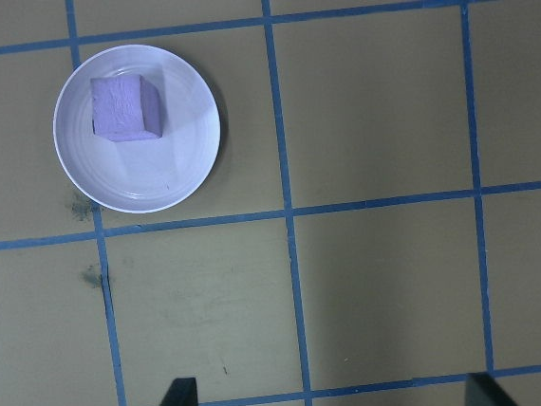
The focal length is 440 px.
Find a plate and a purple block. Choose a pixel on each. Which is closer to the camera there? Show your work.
Plate: at (136, 175), depth ≈ 54.4 cm
Purple block: at (125, 100), depth ≈ 47.8 cm
Compare the depths: 47.8 < 54.4
Closer: purple block
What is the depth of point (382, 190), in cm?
55.2
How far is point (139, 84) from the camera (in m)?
0.48
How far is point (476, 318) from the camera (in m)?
0.56
